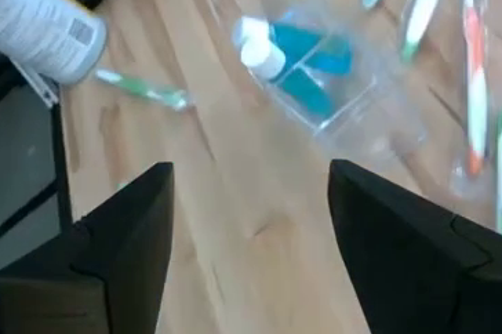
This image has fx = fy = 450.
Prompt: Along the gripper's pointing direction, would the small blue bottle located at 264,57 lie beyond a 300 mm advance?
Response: No.

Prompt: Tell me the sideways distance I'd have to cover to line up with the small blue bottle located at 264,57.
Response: Something like 21 mm to the right.

